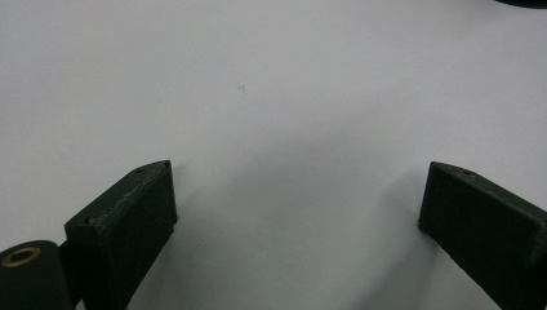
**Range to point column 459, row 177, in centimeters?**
Around 7.1 cm.

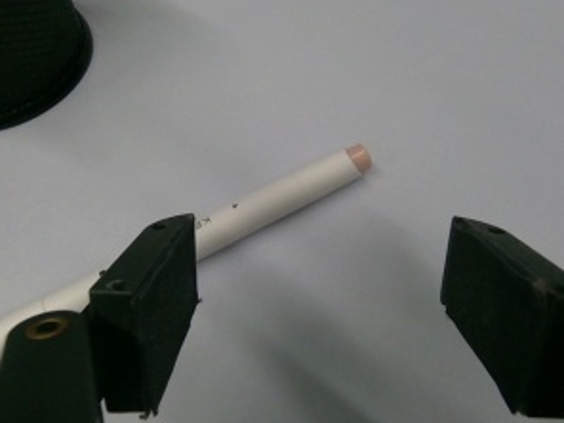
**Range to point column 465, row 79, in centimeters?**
Around 18.1 cm.

